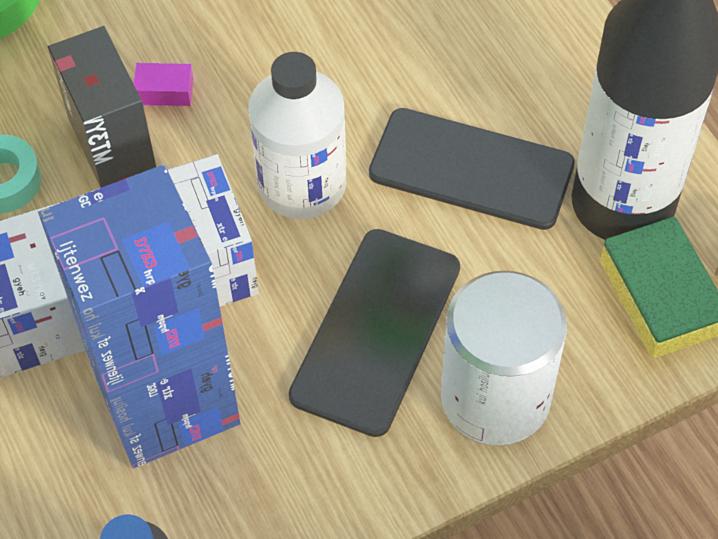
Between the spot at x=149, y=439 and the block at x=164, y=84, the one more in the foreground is the spot at x=149, y=439.
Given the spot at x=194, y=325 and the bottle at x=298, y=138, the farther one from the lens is the bottle at x=298, y=138.
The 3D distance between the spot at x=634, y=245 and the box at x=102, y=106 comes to 15 inches.
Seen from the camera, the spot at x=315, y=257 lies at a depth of 43 inches.
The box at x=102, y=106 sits 42 inches from the camera.
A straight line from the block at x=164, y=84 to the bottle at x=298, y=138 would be 7 inches long.
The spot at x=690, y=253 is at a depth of 42 inches.
